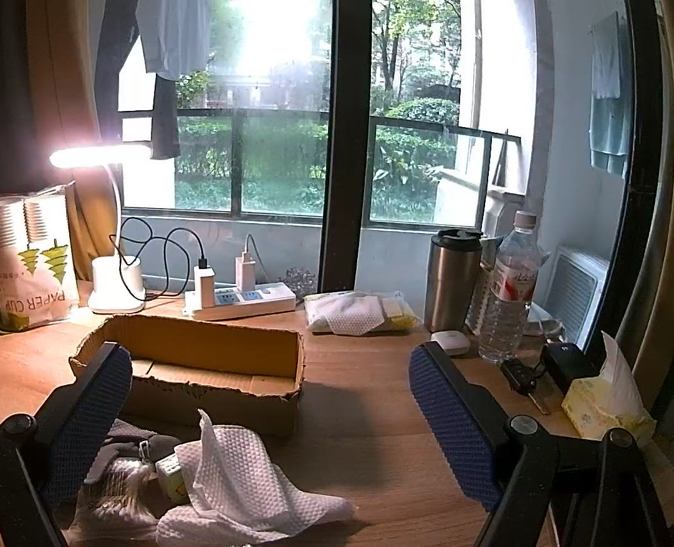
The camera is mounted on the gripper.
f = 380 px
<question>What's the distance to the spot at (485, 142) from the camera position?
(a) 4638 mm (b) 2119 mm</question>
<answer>b</answer>
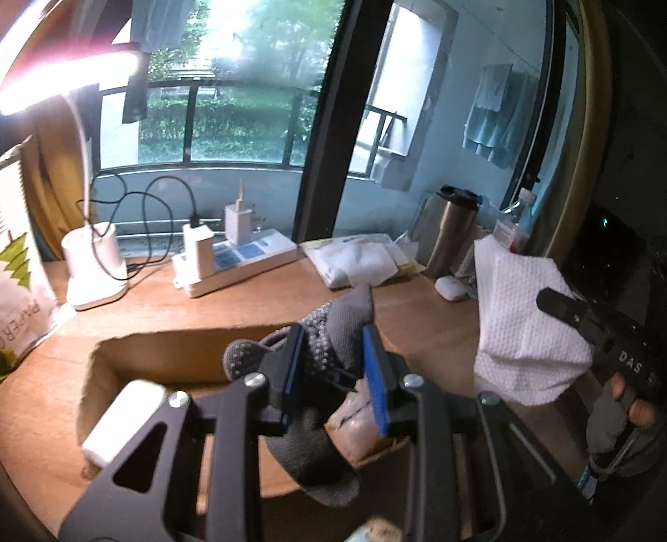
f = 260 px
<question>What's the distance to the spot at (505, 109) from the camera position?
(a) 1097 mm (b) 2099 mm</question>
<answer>a</answer>
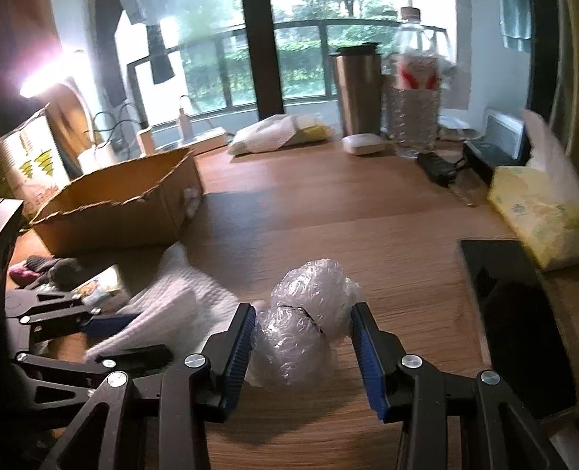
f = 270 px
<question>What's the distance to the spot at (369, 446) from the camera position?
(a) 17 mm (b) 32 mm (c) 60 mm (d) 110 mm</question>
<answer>d</answer>
